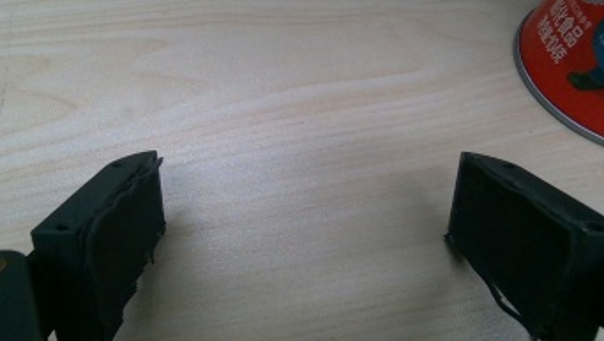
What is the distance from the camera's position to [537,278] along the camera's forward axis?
66 mm

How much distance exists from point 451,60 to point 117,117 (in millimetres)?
116

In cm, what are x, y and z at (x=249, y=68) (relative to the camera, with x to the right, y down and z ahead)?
(-1.8, -3.5, 13.0)

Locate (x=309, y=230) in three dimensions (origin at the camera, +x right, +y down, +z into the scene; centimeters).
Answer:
(0.2, 1.6, 10.5)

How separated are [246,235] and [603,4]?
4.50 inches

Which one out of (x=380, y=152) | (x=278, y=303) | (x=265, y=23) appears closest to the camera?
(x=278, y=303)

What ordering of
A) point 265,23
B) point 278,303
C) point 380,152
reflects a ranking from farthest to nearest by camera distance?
point 265,23
point 380,152
point 278,303

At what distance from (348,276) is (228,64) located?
0.080m

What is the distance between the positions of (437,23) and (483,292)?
3.85 inches

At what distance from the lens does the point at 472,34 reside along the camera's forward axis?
146mm

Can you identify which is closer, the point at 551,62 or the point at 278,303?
the point at 278,303

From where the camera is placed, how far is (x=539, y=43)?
128 millimetres

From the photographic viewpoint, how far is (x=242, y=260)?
0.099 meters

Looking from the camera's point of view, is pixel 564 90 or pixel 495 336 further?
pixel 564 90

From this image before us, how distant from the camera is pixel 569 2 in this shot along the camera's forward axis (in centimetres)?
11.6

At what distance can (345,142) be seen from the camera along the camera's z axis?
0.391 feet

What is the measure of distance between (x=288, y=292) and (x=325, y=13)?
0.103 m

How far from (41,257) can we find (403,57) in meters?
0.124

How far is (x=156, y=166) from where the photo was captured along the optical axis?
0.262 ft

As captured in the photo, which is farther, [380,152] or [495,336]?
[380,152]

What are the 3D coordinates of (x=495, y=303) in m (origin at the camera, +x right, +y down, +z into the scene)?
(0.048, 0.033, 0.101)

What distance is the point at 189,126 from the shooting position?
0.383 feet

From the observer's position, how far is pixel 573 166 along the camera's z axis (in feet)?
0.401
